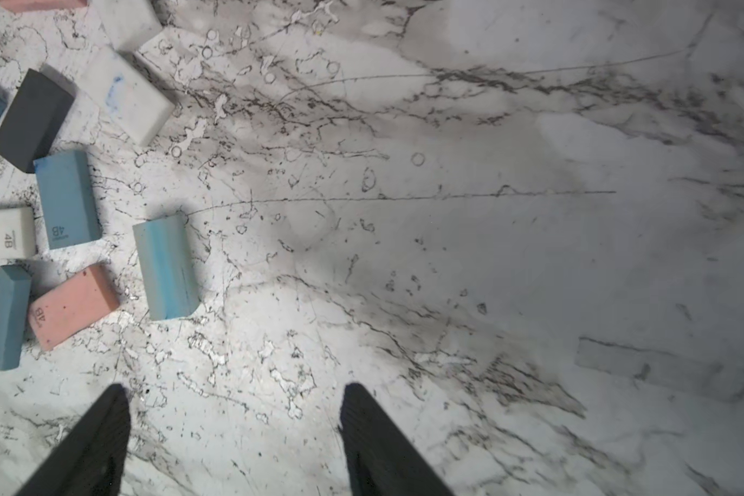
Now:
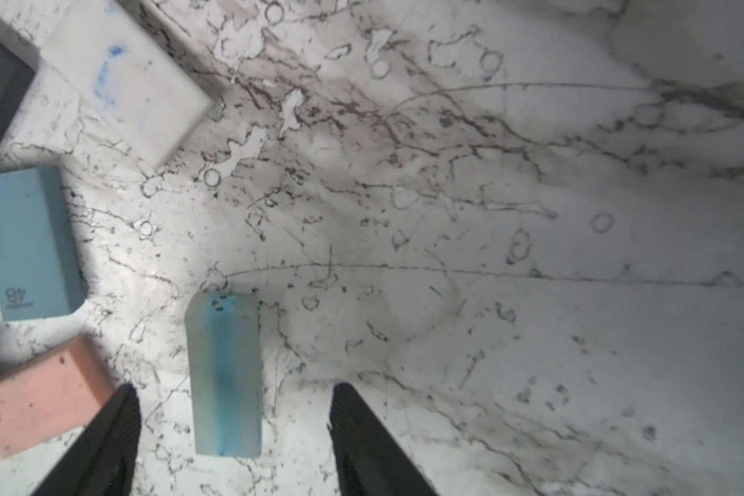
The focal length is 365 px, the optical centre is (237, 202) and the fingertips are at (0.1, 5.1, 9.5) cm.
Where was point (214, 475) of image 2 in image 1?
[186, 364]
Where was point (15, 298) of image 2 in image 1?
[58, 233]
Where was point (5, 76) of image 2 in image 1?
[57, 99]
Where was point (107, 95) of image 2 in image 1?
[112, 104]
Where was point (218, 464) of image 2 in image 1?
[188, 352]
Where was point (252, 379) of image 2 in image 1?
[178, 261]
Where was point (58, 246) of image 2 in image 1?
[84, 198]
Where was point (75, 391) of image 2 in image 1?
[92, 294]
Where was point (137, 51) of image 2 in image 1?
[129, 78]
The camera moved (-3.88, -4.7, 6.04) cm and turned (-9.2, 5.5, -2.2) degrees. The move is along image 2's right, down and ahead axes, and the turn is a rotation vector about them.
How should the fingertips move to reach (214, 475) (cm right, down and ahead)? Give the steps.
Same point in image 1: (186, 364)
Lens distortion: small
Corrected for the turn = (186, 364) rotated by (9.2, -5.5, 2.2) degrees = (149, 298)
Parallax in y = 298 - 475 = -177 px
Pixels from centre = 298 - 202 = 96 px
Depth = (focal length * move down - pixels from centre * move ahead) / parallax = (365 * (-4.7) - 96 * 6.04) / (-177) = (-1715.5 - 579.84) / (-177) = -2295.34 / (-177) = 13.0 cm
Right of the camera ≈ -0.8 cm
Down from the camera ≈ 9.1 cm
Offset = (right, down, depth) - fingertips = (-0.8, 9.1, 13.0) - (0.1, 5.1, 9.5) = (-0.9, 4.0, 3.5) cm
Between the fingers? no
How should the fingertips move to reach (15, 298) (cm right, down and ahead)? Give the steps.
Same point in image 1: (58, 233)
Lens distortion: small
Corrected for the turn = (58, 233) rotated by (9.2, -5.5, 2.2) degrees = (12, 166)
Parallax in y = 166 - 298 = -132 px
Pixels from centre = 166 - 202 = -36 px
Depth = (focal length * move down - pixels from centre * move ahead) / parallax = (365 * (-4.7) - (-36) * 6.04) / (-132) = (-1715.5 - (-217.44)) / (-132) = -1498.06 / (-132) = 11.3 cm
Right of the camera ≈ -6.8 cm
Down from the camera ≈ 2.8 cm
Offset = (right, down, depth) - fingertips = (-6.8, 2.8, 11.3) - (0.1, 5.1, 9.5) = (-6.9, -2.3, 1.8) cm
Between the fingers? no
